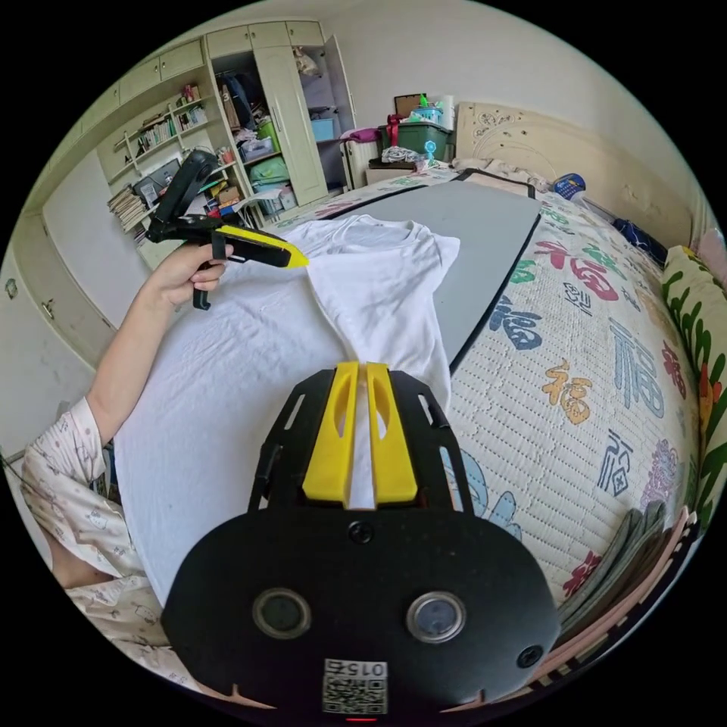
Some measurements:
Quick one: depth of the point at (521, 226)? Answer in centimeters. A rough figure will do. 51
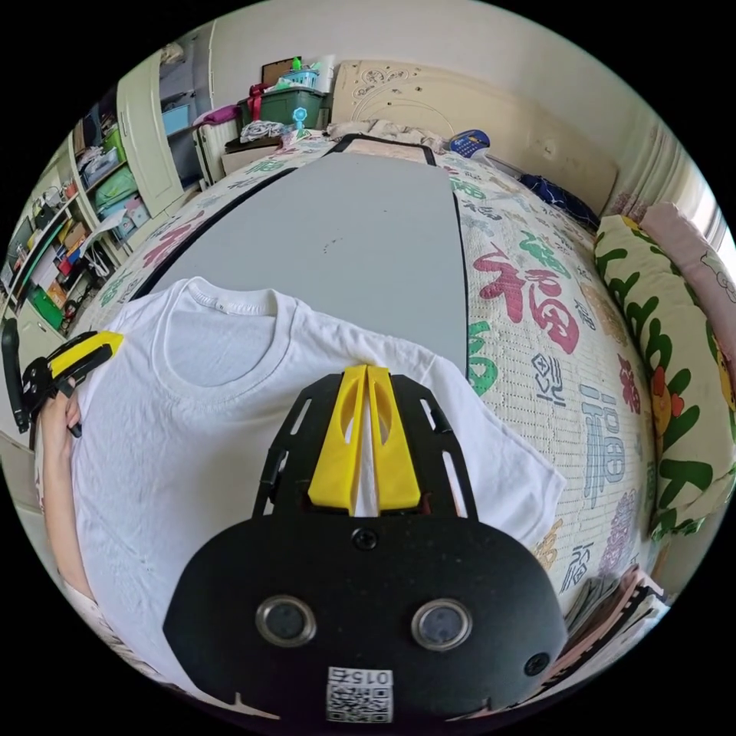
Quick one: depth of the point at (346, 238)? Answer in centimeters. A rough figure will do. 38
